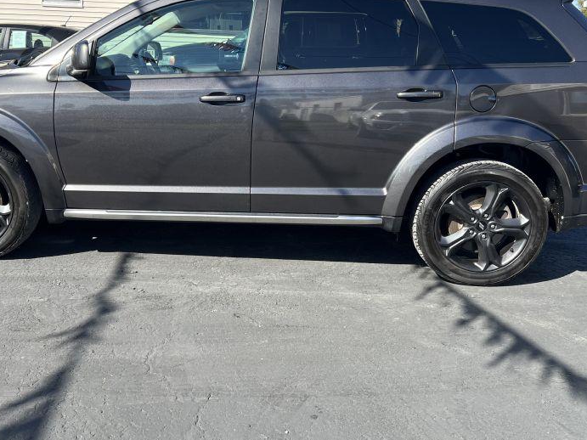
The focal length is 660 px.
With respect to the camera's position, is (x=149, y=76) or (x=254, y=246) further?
(x=254, y=246)

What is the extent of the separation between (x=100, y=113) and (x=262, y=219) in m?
1.30

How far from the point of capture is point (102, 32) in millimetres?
4280

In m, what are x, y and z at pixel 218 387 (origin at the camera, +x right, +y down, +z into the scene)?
(-0.36, 0.80, 3.15)

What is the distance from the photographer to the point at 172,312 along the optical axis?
3.91 m

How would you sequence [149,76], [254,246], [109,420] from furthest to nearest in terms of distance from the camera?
1. [254,246]
2. [149,76]
3. [109,420]

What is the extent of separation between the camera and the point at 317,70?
4.33 meters

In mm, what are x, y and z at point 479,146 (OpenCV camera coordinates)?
(1243, -497, 4524)

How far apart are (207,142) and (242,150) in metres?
0.24

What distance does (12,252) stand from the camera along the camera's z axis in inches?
185

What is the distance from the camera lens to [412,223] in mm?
4635

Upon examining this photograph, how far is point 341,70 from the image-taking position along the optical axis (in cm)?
433

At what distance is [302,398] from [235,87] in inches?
82.5

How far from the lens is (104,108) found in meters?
4.25

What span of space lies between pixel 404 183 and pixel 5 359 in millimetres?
2647

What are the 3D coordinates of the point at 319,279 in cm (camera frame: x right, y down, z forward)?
(18, 41, 457)

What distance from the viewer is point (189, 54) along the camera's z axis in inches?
171

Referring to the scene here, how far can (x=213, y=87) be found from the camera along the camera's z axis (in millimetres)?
4277

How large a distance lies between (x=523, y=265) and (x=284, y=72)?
6.75ft

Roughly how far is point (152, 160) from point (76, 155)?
526mm

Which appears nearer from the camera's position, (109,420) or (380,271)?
(109,420)

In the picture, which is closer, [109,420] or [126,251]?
[109,420]

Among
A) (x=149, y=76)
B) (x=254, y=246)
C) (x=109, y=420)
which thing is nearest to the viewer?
(x=109, y=420)
